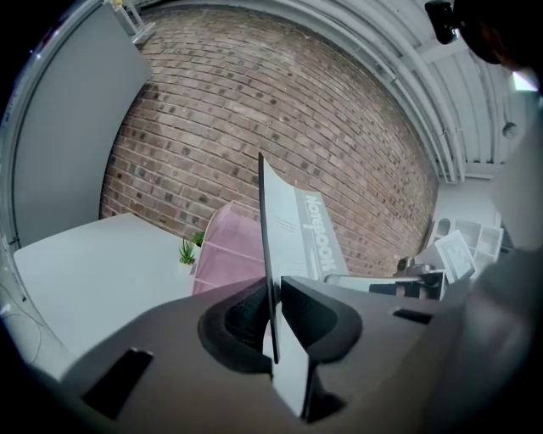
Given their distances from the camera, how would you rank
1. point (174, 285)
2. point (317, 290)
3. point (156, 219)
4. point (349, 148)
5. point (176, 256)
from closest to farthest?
point (317, 290) < point (174, 285) < point (176, 256) < point (156, 219) < point (349, 148)

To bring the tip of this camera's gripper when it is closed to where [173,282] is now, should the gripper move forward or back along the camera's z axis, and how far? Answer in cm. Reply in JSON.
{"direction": "forward", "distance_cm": 19.5}

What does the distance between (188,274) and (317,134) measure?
33.44 inches

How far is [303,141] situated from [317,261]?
0.62m

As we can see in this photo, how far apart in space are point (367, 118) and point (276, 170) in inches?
31.02

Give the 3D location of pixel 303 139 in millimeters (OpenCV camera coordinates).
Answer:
(154, -387, 583)

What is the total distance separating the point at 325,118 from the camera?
580 mm

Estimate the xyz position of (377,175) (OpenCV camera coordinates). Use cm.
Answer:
(73.0, -28.6, 73.0)

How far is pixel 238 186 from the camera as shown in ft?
1.86

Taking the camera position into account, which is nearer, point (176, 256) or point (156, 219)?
point (176, 256)

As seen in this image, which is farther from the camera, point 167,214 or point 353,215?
point 353,215

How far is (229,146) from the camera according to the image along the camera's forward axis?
0.52 m

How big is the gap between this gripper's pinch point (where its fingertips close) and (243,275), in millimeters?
156

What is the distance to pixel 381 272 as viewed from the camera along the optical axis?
988 millimetres

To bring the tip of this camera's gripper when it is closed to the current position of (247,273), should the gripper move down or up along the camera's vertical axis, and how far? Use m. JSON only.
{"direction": "down", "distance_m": 0.061}

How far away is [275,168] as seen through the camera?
586mm

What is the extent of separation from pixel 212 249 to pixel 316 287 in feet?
0.60

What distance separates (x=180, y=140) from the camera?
0.46m

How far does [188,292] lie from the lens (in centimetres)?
30.1

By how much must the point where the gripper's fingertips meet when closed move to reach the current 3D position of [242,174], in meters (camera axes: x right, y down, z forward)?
(-0.148, -0.244, 0.451)

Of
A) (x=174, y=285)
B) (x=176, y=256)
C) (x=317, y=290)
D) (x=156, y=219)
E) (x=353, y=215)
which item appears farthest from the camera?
(x=353, y=215)

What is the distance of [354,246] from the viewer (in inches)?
31.58

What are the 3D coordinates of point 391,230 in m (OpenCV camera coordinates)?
(1.049, 0.136, 0.890)

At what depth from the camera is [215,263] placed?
21.3 centimetres

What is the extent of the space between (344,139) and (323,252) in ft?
2.54

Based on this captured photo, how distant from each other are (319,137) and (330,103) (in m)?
0.26

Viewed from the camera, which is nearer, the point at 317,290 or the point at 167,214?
the point at 317,290
